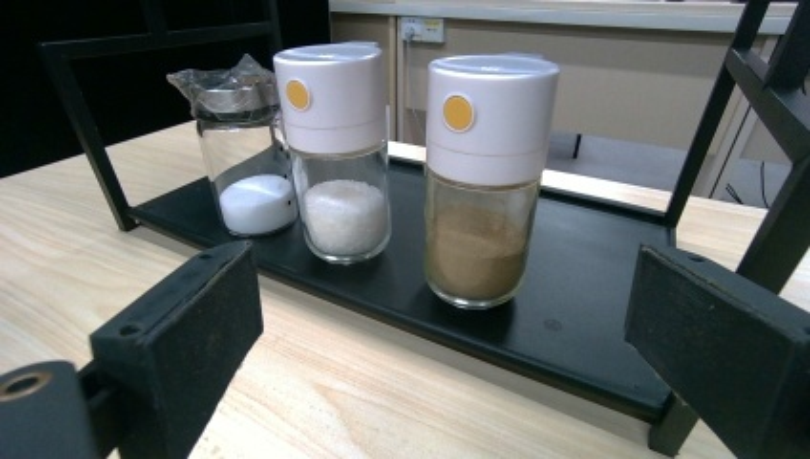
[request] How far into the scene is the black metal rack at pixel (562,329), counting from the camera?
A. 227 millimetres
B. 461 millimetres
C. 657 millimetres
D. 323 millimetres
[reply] A
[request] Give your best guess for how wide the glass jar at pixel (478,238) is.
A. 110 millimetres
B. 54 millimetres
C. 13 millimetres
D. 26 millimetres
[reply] B
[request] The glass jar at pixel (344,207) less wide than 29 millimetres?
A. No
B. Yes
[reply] A
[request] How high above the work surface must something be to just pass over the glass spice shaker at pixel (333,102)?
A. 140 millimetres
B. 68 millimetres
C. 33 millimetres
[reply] A
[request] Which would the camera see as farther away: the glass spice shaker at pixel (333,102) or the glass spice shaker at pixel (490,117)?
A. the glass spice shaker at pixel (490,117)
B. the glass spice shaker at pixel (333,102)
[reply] B
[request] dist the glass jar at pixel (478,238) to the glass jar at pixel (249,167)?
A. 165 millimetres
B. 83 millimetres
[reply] A
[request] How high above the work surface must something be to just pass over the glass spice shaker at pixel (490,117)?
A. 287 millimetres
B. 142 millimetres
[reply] B
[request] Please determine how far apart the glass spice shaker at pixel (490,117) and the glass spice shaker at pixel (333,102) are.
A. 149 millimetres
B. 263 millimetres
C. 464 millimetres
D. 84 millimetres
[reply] D
